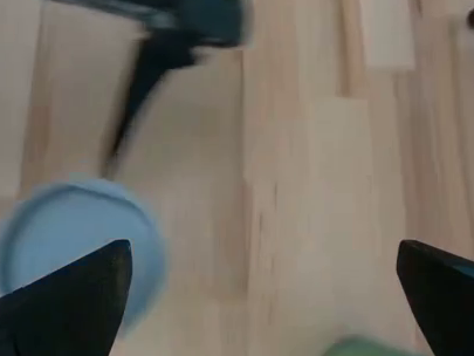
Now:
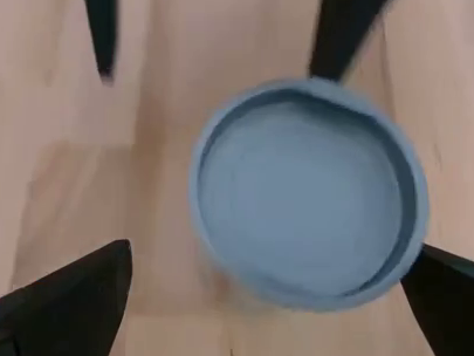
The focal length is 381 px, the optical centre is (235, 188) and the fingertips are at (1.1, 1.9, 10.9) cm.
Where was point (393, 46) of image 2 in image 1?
[250, 94]
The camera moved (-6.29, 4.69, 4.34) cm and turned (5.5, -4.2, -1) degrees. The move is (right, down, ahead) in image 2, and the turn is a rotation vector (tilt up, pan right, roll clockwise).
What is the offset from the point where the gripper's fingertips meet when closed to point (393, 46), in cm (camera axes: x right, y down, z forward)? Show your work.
In image 1: (250, 94)
Lens distortion: small
With the camera's turn undone = (250, 94) rotated by (-5.5, 4.2, 1) degrees = (279, 132)
Disparity in x = 279 − 393 = -114 px
Pixels from centre = 279 − 235 = 44 px
Depth = (focal length × move right − pixels from centre × move ahead) ÷ disparity = (381 × (-6.29) − 44 × 4.34) ÷ (-114) = (-2396.49 − 190.96) ÷ (-114) = -2587.45 ÷ (-114) = 22.7 cm
Right of the camera = (x − centre x) × depth ÷ focal length = (393 − 235) × 22.7 ÷ 381 = 9.4 cm
Down from the camera = (y − centre y) × depth ÷ focal length = (46 − 188) × 22.7 ÷ 381 = -8.5 cm
From the fingertips = (right, down, depth) − fingertips = (9.4, -8.5, 22.7) − (1.1, 1.9, 10.9) = (8.3, -10.4, 11.8) cm
Between the fingers? no
